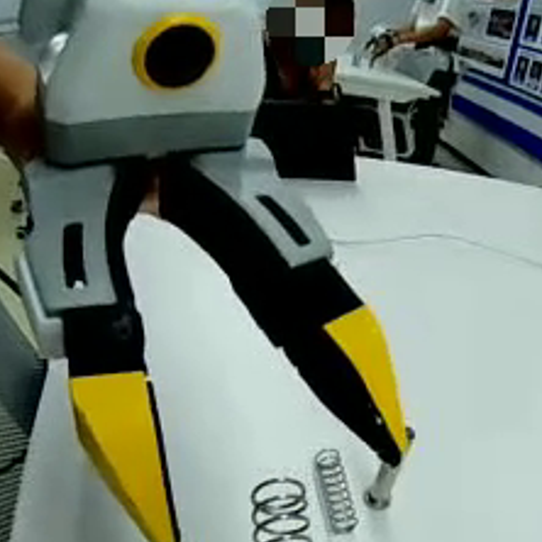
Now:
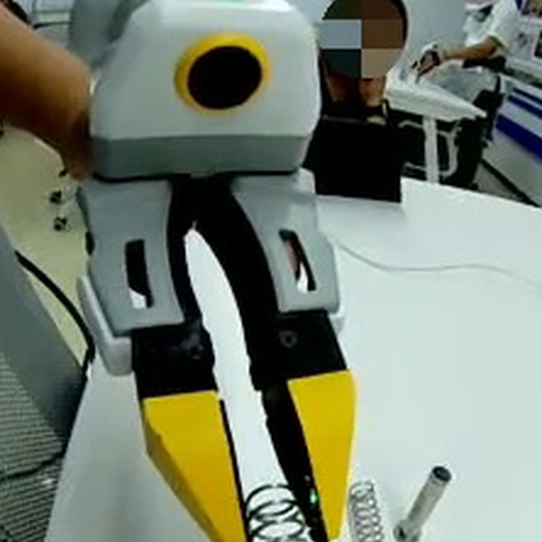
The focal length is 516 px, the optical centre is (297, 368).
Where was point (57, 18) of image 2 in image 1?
[8, 27]
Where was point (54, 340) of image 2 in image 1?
[17, 339]
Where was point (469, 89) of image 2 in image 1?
[423, 70]
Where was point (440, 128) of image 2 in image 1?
[395, 110]
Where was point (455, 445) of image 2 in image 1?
[420, 408]
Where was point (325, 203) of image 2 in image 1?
[280, 186]
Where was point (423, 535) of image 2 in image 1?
[393, 499]
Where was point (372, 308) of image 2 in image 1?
hidden
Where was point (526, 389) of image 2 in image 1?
[490, 352]
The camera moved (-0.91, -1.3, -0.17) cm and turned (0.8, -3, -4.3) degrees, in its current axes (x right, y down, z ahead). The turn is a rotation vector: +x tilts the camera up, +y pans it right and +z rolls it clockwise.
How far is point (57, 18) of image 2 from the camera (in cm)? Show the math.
Same point in image 1: (8, 27)
Lens distortion: too large to triangulate
Depth ≈ 346.4 cm
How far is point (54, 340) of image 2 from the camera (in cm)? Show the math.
Same point in image 1: (17, 339)
Lens distortion: too large to triangulate
Depth ≈ 33.3 cm
